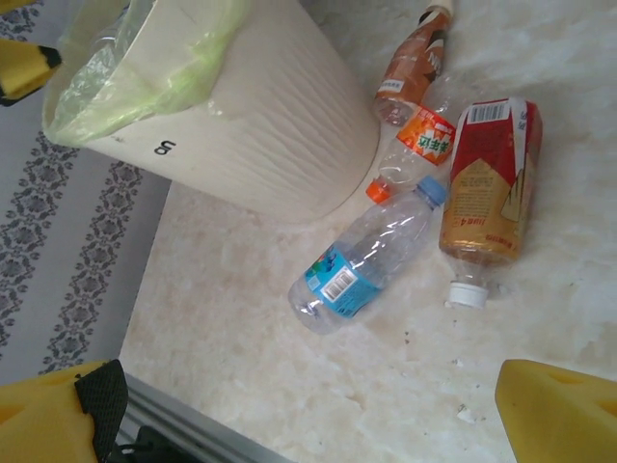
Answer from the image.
fingertips—the orange-labelled bottle at (421, 144) distance, in cm? Number only.
33.6
From the fingertips, how would one move along the gripper's axes to arrive at the brown bottle at (414, 70), in cm? Number only. Count right and down and forward as positive.
(11.7, -5.5, 38.3)
Is the target, the bin at (265, 126), left or right of where the fingers are?
left
Along the approach direction, how far must the gripper still advance to reach the bin at (265, 126), in cm? Number only.
29.3
Compute the distance along the gripper's forward axis from the finger tips to the red label at (487, 198). [cm] Number only.
22.3
Would you say the end effector should go up or down, in its camera view, to point directly at the bin at (265, 126)?
up
